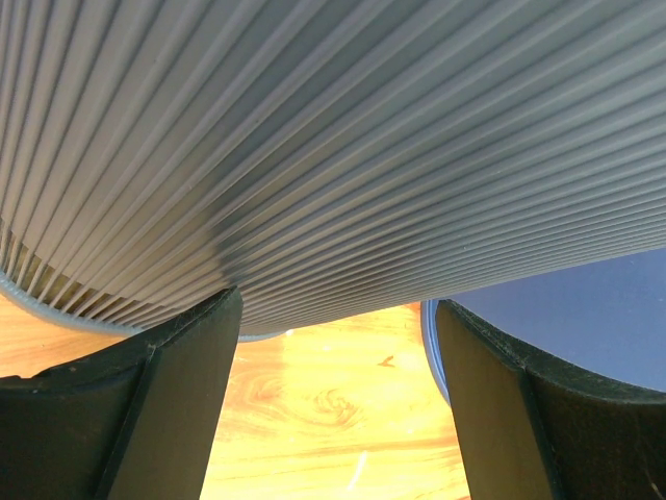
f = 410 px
Q1. I need the actual distance from the point at (544,484) to the point at (211,218), not the on-screen one. (in m) Roughly is fine.
A1. 0.10 meters

Q2. I need the actual distance from the point at (464,186) to the point at (262,303), not the on-screen one. (in m) Roughly is fine.
A2. 0.10 meters

Q3. I need the actual distance from the point at (352,365) to the point at (298,454), not the on-screen one. (in m) Roughly is fine.
A3. 0.09 meters

Q4. which is nearer, the point at (267,355) or the point at (262,303)
A4. The point at (262,303)

Q5. Where along the depth axis is the point at (544,484), counting from the camera? (in m) Roughly is fine.
A5. 0.07 meters

Q6. Taking 0.5 meters as the threshold, is the point at (352,365) beyond it from the camera?
A6. No

Q7. depth from camera for the point at (464,186)
(in m) Roughly is fine.
A7. 0.10 meters

Q8. The point at (298,454) and the point at (211,218): which one is nearer to the camera?
A8. The point at (211,218)

